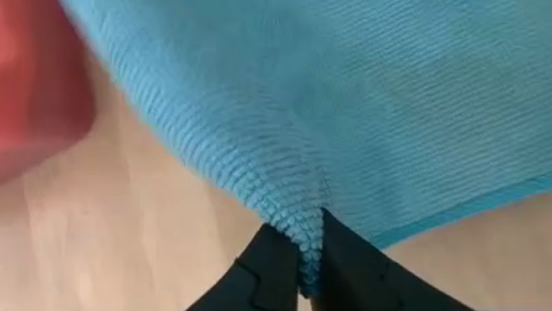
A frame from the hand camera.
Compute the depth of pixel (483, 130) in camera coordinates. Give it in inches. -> 5.7 in
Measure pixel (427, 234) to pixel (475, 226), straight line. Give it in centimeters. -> 1.6 cm
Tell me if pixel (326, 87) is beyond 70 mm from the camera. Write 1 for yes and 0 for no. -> 1
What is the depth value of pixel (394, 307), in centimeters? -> 6.0 cm
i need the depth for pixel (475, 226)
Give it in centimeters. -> 14.9 cm
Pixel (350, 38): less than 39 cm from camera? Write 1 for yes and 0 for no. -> 1
